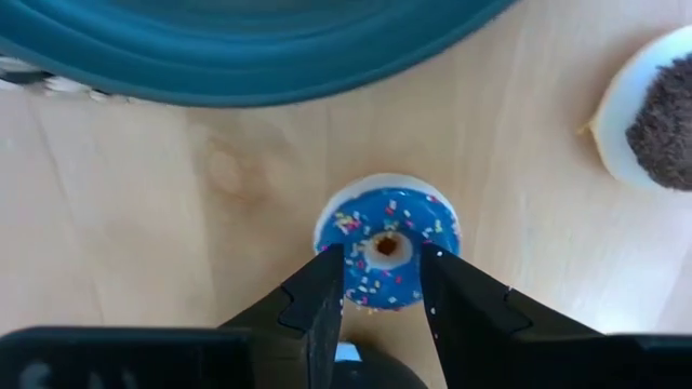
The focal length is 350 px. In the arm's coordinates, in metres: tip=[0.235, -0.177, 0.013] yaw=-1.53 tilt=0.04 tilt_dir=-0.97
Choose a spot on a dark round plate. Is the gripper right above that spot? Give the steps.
Dark round plate: pixel (196, 54)
Spot straight below the gripper: (377, 243)
Gap right in the image: about -0.049 m
Gap up in the image: about 0.059 m
Image right, in the arm's axes = (cos(yaw), sin(yaw)) = (cos(-1.53), sin(-1.53)) = (0.041, -0.999)
Image up, in the arm's axes = (-sin(yaw), cos(yaw)) = (0.999, 0.041)
Move = gap right * image right + gap up * image up = -0.049 * (0.041, -0.999) + 0.059 * (0.999, 0.041) = (0.057, 0.051) m
Goal = tip + move = (0.235, -0.177) + (0.057, 0.051) = (0.292, -0.126) m
Length of the move = sqrt(0.057^2 + 0.051^2) = 0.076 m
Lined up (within 0.02 m)? 0.076 >= 0.02, so no
